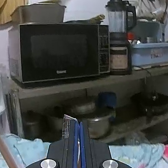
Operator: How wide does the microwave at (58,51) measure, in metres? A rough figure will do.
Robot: 0.26 metres, roughly.
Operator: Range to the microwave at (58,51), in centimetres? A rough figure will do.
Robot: The depth is 87 centimetres.
